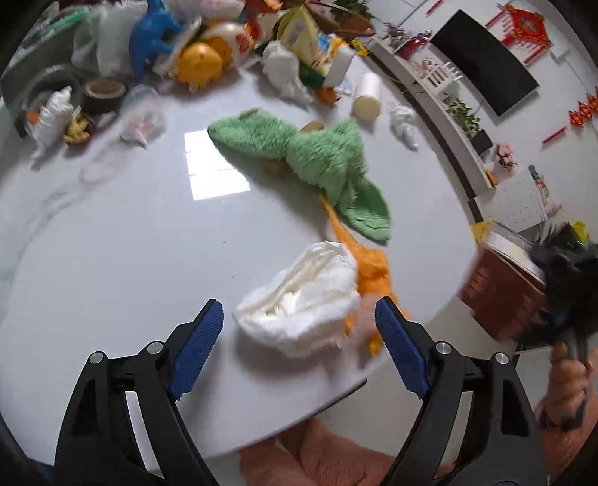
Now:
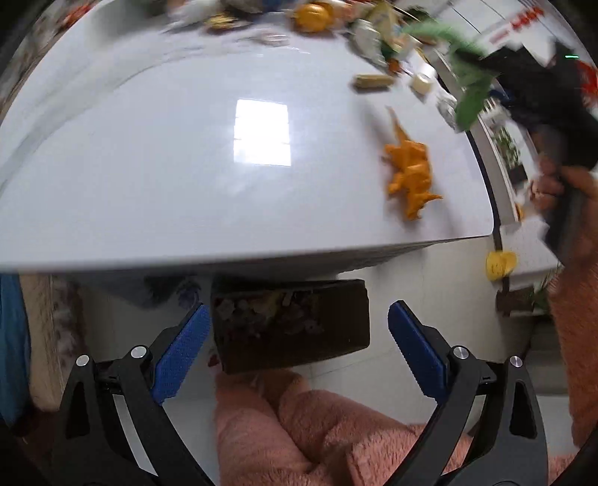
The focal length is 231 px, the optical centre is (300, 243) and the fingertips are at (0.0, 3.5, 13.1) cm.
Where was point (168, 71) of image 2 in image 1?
[37, 250]
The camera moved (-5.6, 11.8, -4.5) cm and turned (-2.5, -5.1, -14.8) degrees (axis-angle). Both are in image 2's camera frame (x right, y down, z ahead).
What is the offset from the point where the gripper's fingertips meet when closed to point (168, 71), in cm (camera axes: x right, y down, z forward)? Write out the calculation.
Match in image 1: (37, 250)
Lens distortion: too large to triangulate
Depth by eye ≈ 14.9 cm
Right of the camera ≈ -12.8 cm
Down from the camera ≈ -16.7 cm
From the fingertips = (right, down, depth) − fingertips = (-12.8, -16.7, 14.9) − (0.0, 3.5, 13.1) = (-12.8, -20.2, 1.8) cm
Is that point where the fingertips would close? no
